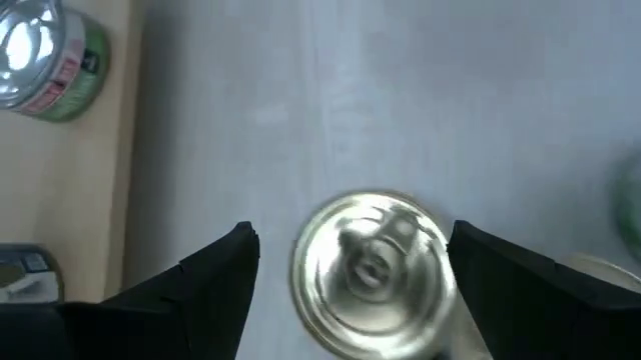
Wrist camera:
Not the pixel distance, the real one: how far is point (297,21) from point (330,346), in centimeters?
Measured point to point, point (297,21) and point (330,346) are 22.0 cm apart.

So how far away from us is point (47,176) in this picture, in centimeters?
In camera coordinates, point (47,176) has a depth of 23.0 cm.

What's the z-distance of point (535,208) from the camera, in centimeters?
From the viewpoint of this photo, point (535,208) is 18.0 cm away.

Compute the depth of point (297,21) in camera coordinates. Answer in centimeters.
Point (297,21) has a depth from the camera of 24.3 cm.

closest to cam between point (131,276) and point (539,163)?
In the depth comparison of point (131,276) and point (539,163), the closer one is point (539,163).

